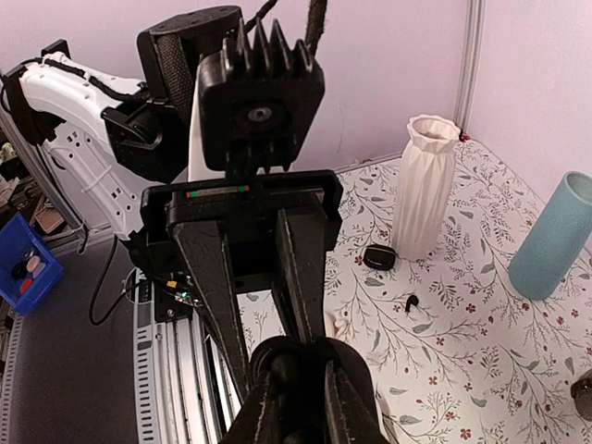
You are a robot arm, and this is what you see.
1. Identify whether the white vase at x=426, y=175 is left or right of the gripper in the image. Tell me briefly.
For alignment with the white vase at x=426, y=175, the direction of travel is right.
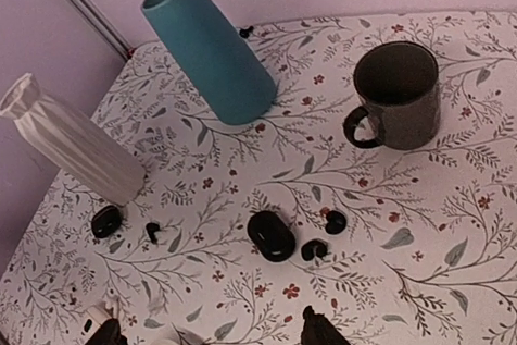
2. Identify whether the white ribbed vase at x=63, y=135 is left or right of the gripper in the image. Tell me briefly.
For alignment with the white ribbed vase at x=63, y=135, the direction of travel is left.
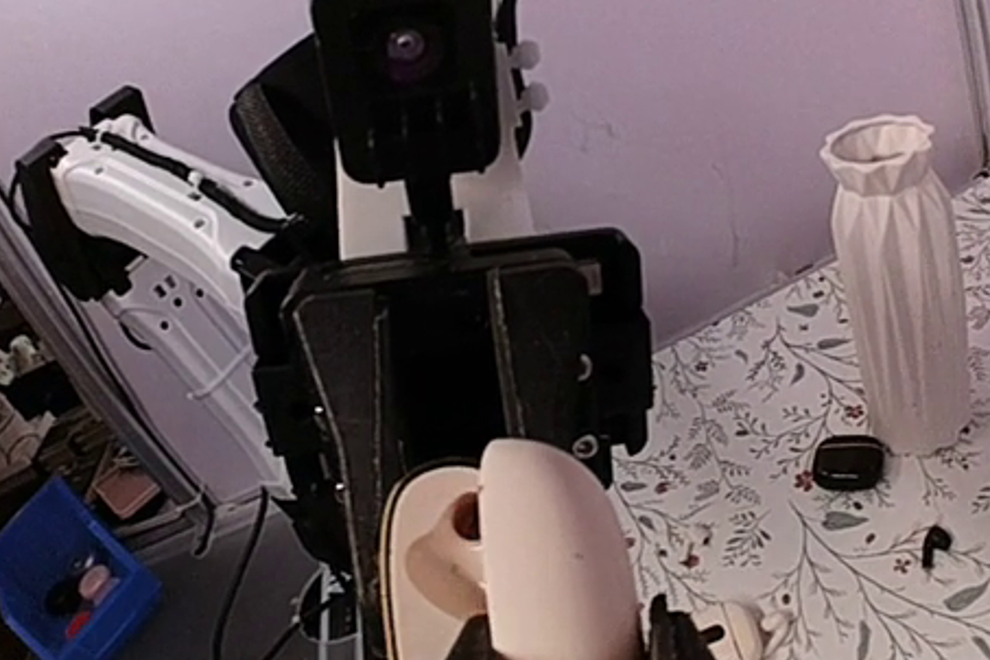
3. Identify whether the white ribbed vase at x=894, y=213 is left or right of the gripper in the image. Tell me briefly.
For alignment with the white ribbed vase at x=894, y=213, the direction of travel is right.
